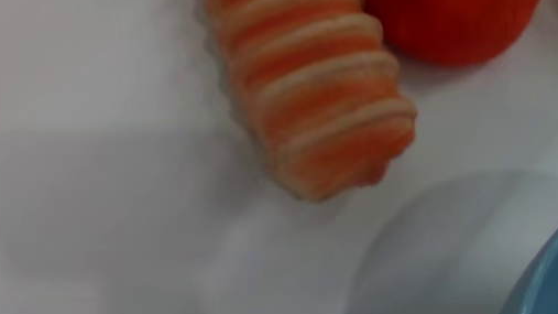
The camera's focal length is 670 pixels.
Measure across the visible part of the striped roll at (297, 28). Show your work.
Real size ≈ 5.8 cm
Edges: (224, 57), (363, 3)
Size in the image = √((363 − 224)² + (57 − 3)²) = 149 px
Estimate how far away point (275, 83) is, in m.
0.239
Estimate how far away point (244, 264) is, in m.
0.242
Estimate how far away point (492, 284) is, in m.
0.253
